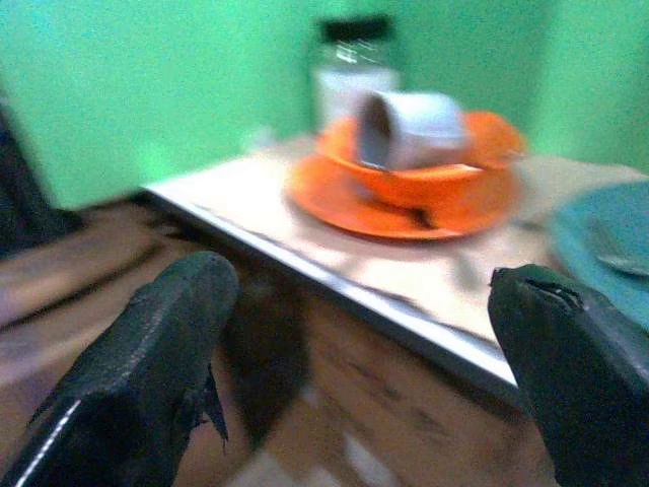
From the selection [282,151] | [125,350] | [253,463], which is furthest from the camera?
[253,463]

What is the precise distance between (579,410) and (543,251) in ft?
0.92

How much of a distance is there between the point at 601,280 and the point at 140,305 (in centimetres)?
28.7

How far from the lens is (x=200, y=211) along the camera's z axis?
42.3 cm

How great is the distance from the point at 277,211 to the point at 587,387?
0.35m

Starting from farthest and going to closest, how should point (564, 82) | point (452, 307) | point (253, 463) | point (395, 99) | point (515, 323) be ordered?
point (253, 463) → point (564, 82) → point (395, 99) → point (452, 307) → point (515, 323)

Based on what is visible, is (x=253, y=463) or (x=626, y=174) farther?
(x=253, y=463)

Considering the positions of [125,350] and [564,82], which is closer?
[125,350]

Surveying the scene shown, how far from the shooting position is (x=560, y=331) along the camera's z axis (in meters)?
0.07

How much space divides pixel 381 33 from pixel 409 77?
7.8 cm

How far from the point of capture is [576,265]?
0.868 ft

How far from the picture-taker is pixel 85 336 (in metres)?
0.51

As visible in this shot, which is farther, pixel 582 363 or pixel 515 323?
pixel 515 323

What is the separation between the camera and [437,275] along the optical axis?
0.30 metres

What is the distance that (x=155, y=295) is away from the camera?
7.4cm

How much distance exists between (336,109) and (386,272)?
299 mm

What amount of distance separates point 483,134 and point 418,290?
0.21 metres

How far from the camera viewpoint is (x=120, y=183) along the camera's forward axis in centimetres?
46.6

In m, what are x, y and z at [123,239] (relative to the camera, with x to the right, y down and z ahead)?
(-0.349, -0.008, 0.706)

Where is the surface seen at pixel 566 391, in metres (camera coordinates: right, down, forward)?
(0.041, 0.025, 0.071)

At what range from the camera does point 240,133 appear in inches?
21.00

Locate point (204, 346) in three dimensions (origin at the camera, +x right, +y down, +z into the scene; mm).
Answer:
(-25, 20, 83)

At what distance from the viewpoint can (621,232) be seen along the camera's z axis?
307 millimetres
